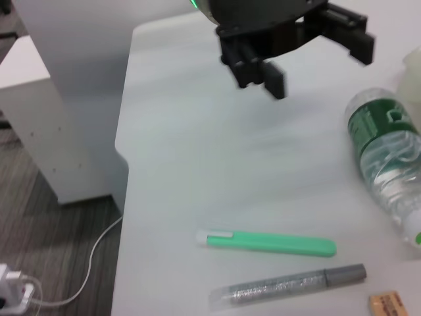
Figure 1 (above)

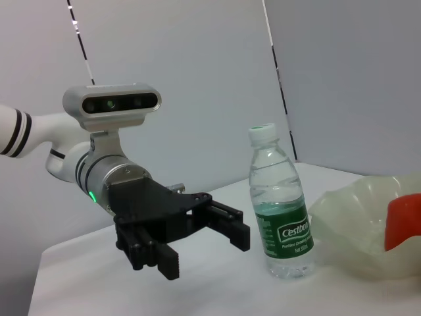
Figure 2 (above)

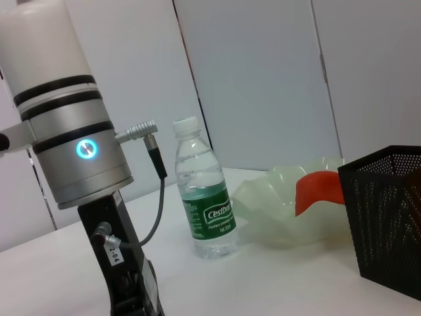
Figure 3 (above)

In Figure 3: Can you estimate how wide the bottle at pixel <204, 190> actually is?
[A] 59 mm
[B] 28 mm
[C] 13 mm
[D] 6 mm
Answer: [A]
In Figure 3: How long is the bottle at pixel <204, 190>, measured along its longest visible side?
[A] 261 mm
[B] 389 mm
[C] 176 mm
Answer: [C]
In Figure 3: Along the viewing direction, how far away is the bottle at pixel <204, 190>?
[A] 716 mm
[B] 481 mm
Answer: [B]
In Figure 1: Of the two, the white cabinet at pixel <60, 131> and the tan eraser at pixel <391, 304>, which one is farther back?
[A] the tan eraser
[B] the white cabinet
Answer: [B]
